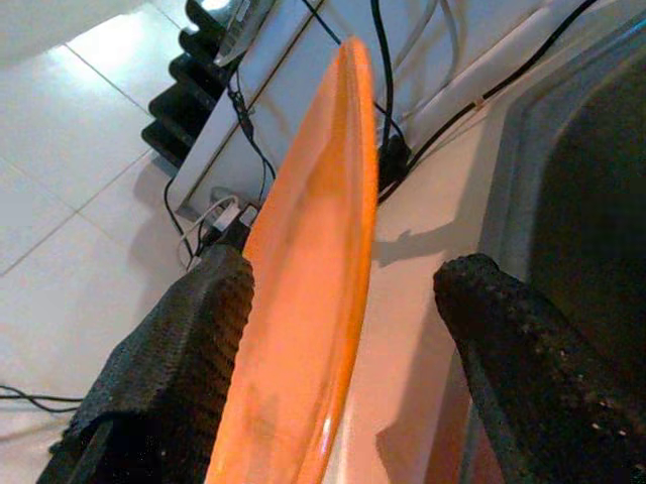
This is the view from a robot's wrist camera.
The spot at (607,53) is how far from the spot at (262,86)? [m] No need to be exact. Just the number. 0.39
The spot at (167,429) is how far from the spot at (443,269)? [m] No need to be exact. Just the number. 0.07
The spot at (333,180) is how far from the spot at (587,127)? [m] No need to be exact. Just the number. 0.22
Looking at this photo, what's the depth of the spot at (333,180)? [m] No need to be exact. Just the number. 0.17
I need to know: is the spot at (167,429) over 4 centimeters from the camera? yep
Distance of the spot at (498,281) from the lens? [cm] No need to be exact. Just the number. 8
